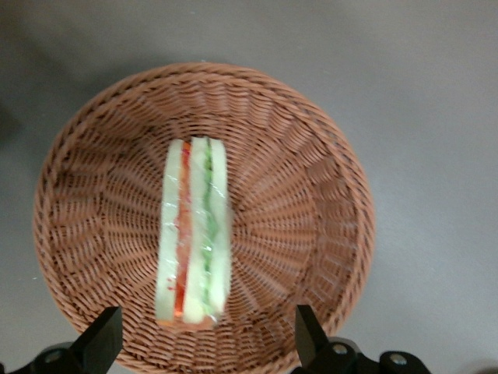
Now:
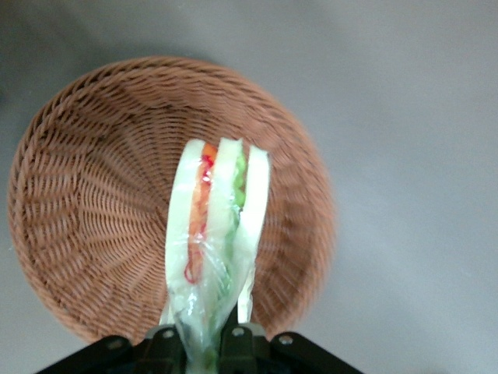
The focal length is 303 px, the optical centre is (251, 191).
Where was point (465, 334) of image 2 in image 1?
out of view
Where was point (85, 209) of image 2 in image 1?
[110, 228]
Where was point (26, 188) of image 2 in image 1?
[51, 212]
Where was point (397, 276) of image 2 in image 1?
[431, 262]
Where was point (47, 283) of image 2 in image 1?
[80, 308]
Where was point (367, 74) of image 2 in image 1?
[382, 63]
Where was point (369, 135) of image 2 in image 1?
[389, 123]
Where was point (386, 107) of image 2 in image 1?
[404, 94]
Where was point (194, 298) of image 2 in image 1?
moved
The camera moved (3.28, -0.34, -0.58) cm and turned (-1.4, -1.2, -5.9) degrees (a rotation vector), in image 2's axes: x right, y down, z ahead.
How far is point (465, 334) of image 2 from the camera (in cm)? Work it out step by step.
In image 1: out of view, so can't triangulate
Depth ≈ 34.0 cm
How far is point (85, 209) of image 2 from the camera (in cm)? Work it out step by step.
In image 1: (110, 228)
Lens distortion: small
Without the rotation = (110, 228) rotated by (1.4, 1.2, 5.9) degrees = (115, 206)
Disparity in x = 115 - 85 = 30 px
Pixels from centre = 115 - 251 = -136 px
Depth = (focal length * move right - pixels from centre * move ahead) / disparity = (303 * 3.28 - (-136) * (-0.58)) / 30 = (993.84 - 78.88) / 30 = 914.96 / 30 = 30.5 cm
